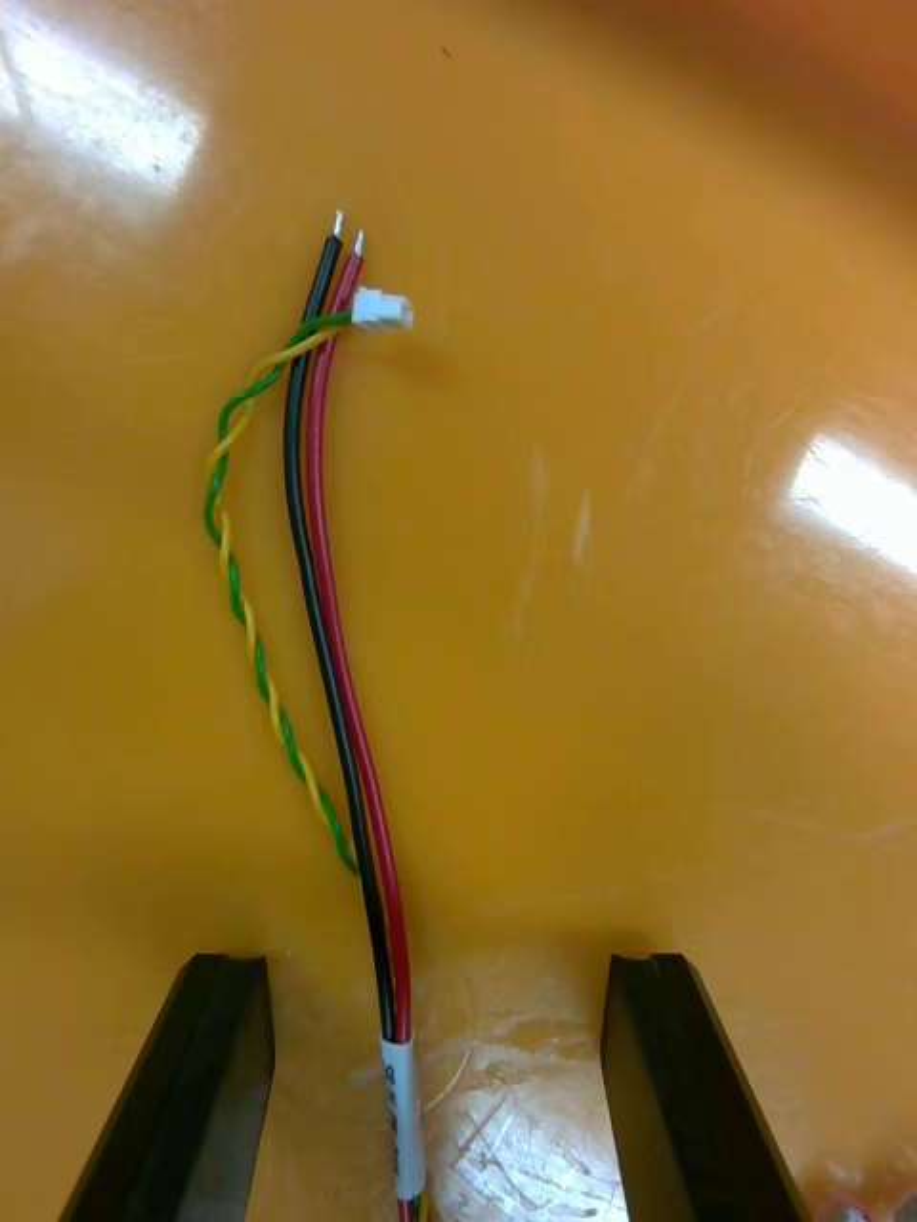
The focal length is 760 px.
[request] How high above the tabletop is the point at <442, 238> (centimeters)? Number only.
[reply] 0
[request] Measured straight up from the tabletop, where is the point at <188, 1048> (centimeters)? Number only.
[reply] 2
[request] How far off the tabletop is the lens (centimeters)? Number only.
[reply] 9
